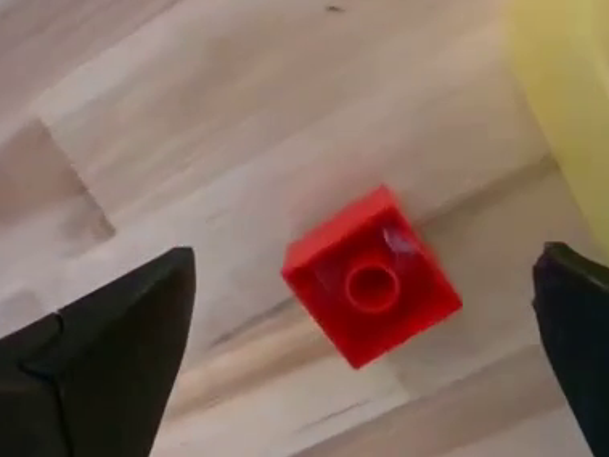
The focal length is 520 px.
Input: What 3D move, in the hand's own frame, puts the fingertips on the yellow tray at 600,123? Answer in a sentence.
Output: Move the gripper 2.5 inches right, 0.9 inches up and 1.3 inches forward.
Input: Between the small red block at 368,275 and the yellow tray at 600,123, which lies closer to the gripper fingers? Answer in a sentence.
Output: Closer one's the small red block.
